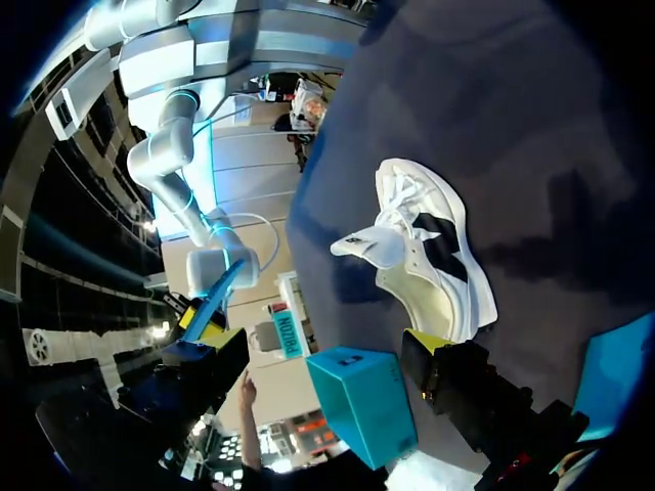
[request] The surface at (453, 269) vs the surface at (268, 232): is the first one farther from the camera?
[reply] No
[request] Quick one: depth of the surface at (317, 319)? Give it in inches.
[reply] 36.6 inches
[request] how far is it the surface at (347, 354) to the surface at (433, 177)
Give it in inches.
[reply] 20.7 inches
